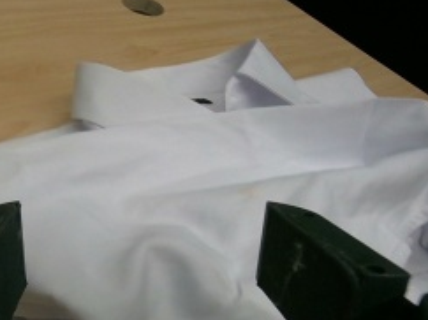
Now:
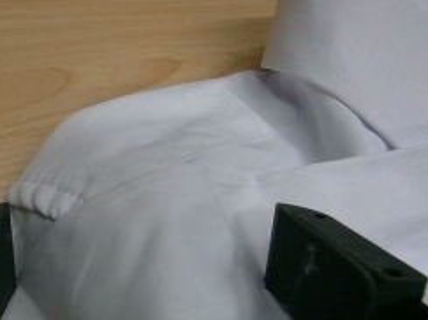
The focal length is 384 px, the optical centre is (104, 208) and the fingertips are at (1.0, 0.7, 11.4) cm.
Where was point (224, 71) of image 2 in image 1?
[58, 124]
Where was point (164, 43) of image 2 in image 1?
[19, 112]
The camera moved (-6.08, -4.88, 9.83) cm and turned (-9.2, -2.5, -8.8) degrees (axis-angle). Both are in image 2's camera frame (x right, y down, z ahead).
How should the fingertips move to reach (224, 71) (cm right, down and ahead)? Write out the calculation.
In image 1: (58, 124)
Lens distortion: small
Corrected for the turn = (58, 124) rotated by (9.2, 2.5, 8.8) degrees = (92, 52)
Disparity in x = 92 − 224 = -132 px
Pixels from centre = 92 − 104 = -12 px
Depth = (focal length × move right − pixels from centre × move ahead) / disparity = (384 × (-6.08) − (-12) × 9.83) / (-132) = (-2334.72 − (-117.96)) / (-132) = -2216.76 / (-132) = 16.8 cm
Right of the camera = (x − centre x) × depth / focal length = (224 − 104) × 16.8 / 384 = 5.2 cm
Down from the camera = (y − centre y) × depth / focal length = (71 − 208) × 16.8 / 384 = -6.0 cm
From the fingertips = (right, down, depth) − fingertips = (5.2, -6.0, 16.8) − (1.0, 0.7, 11.4) = (4.2, -6.7, 5.4) cm
Is that point where the fingertips would close? no
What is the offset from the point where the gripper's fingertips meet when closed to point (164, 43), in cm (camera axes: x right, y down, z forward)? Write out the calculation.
In image 1: (19, 112)
Lens distortion: small
Corrected for the turn = (19, 112) rotated by (9.2, 2.5, 8.8) degrees = (53, 33)
Disparity in x = 53 − 164 = -111 px
Pixels from centre = 53 − 104 = -51 px
Depth = (focal length × move right − pixels from centre × move ahead) / disparity = (384 × (-6.08) − (-51) × 9.83) / (-111) = (-2334.72 − (-501.33)) / (-111) = -1833.39 / (-111) = 16.5 cm
Right of the camera = (x − centre x) × depth / focal length = (164 − 104) × 16.5 / 384 = 2.6 cm
Down from the camera = (y − centre y) × depth / focal length = (43 − 208) × 16.5 / 384 = -7.1 cm
From the fingertips = (right, down, depth) − fingertips = (2.6, -7.1, 16.5) − (1.0, 0.7, 11.4) = (1.6, -7.8, 5.1) cm
Is that point where the fingertips would close? no
